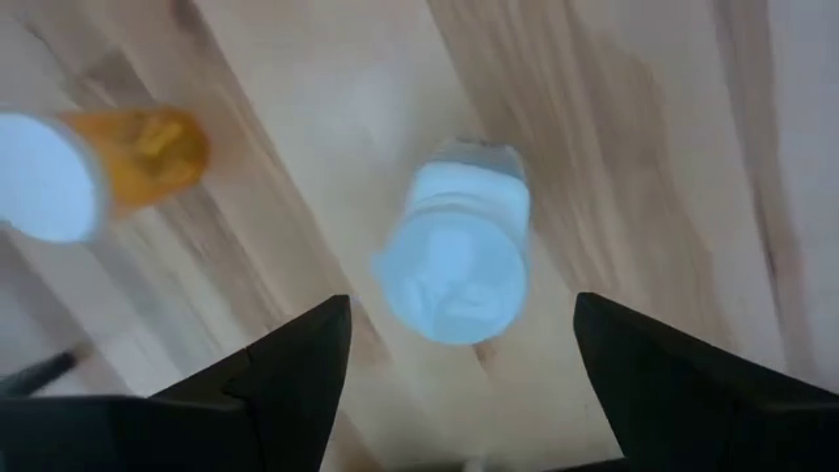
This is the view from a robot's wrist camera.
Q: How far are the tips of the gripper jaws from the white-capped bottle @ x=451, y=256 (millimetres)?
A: roughly 18 mm
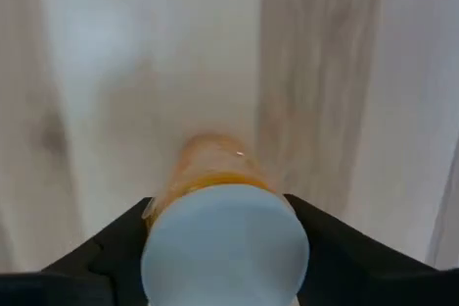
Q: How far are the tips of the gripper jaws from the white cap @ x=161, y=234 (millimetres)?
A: roughly 37 mm
